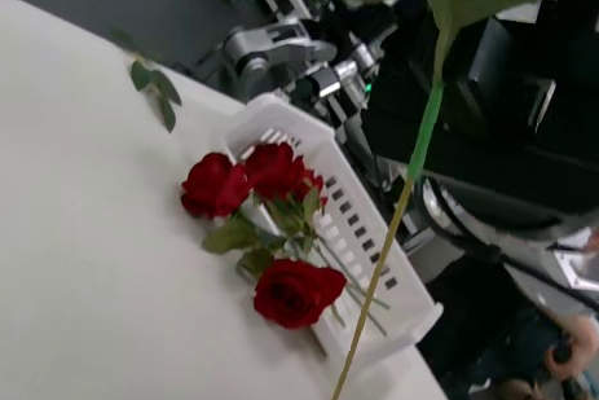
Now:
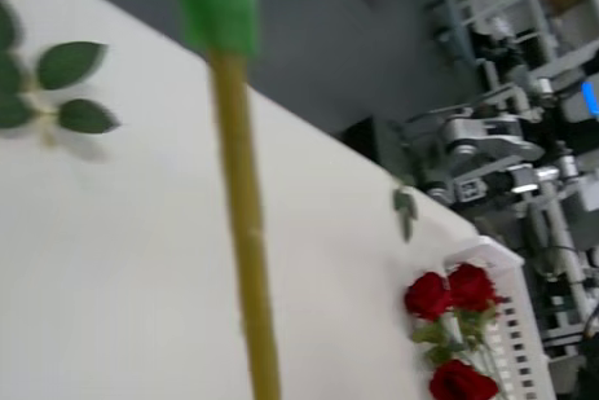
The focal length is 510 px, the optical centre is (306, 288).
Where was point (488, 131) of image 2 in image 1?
[273, 39]
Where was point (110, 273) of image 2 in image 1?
out of view
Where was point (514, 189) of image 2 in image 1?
[319, 94]
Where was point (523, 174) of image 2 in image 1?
[322, 75]
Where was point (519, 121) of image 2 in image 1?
[302, 21]
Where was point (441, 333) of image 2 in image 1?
[249, 230]
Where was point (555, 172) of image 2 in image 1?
[353, 66]
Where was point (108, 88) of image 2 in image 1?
out of view
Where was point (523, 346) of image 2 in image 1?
[365, 229]
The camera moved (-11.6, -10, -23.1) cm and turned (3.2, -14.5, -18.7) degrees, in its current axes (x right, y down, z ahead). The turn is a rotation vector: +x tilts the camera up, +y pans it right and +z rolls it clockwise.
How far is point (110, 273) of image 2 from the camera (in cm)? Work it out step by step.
Same point in image 1: out of view, so can't triangulate
Estimated depth ≈ 39.2 cm
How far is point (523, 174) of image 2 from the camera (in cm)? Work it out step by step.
Same point in image 1: (322, 75)
Lens distortion: small
Without the rotation = (322, 75) rotated by (-3.2, 14.5, 18.7) degrees = (518, 134)
Disparity in y = 134 - 174 = -40 px
Pixels from centre = 134 - 288 = -154 px
Depth = (focal length * move down - pixels from centre * move ahead) / disparity = (510 * (-10) - (-154) * (-23.1)) / (-40) = (-5100 - 3557.4) / (-40) = -8657.4 / (-40) = 216.4 cm
